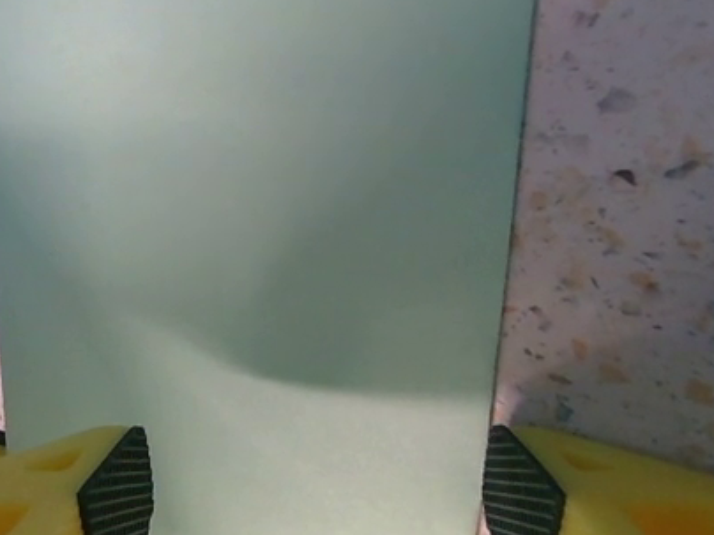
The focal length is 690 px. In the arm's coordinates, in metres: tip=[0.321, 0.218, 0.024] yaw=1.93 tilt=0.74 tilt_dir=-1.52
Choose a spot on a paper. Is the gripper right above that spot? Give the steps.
Paper: pixel (253, 108)
Where the gripper would land: (384, 413)
Error right in the image ≈ -0.022 m
Error up in the image ≈ 0.044 m
Image right, in the arm's axes = (cos(yaw), sin(yaw)) = (cos(1.93), sin(1.93)) = (-0.352, 0.936)
Image up, in the arm's axes = (-sin(yaw), cos(yaw)) = (-0.936, -0.352)
Move = error right · image right + error up · image up = -0.022 · (-0.352, 0.936) + 0.044 · (-0.936, -0.352) = (-0.033, -0.036) m
New position = tip + move = (0.321, 0.218) + (-0.033, -0.036) = (0.288, 0.182) m
Length of the move = √((-0.033)² + (-0.036)²) = 0.049 m
Lined up (within 0.02 m)? 0.049 ≥ 0.02, so no
